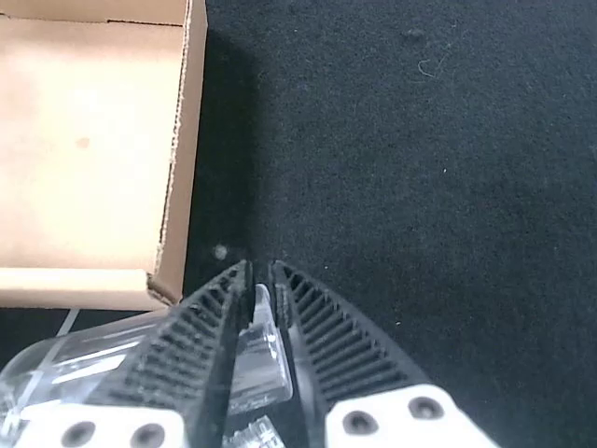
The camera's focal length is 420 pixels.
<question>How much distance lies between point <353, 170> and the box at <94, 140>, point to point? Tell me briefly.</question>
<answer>Somewhere around 12.4 cm.</answer>
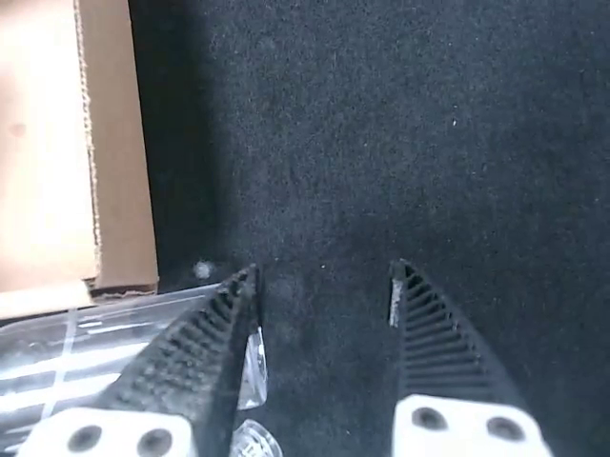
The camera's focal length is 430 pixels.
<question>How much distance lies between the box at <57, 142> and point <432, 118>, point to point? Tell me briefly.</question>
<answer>Somewhere around 15.3 cm.</answer>
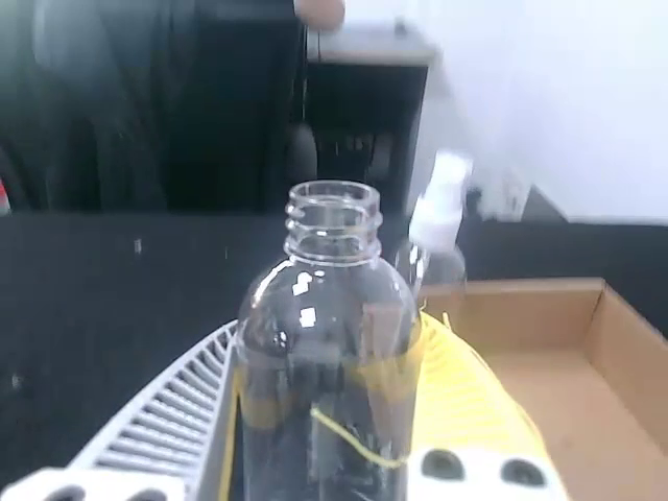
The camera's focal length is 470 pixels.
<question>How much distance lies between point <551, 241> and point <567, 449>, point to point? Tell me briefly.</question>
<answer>Somewhere around 23.8 cm.</answer>
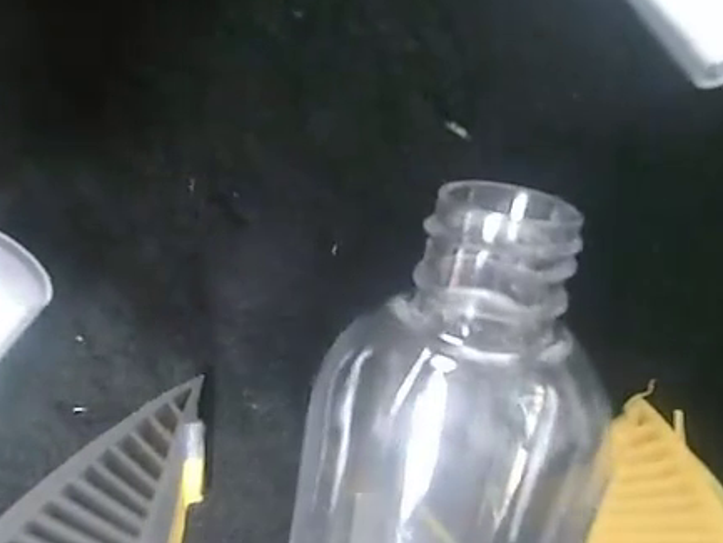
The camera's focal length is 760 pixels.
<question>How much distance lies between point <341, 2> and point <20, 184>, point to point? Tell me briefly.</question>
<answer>Somewhere around 5.7 cm.</answer>
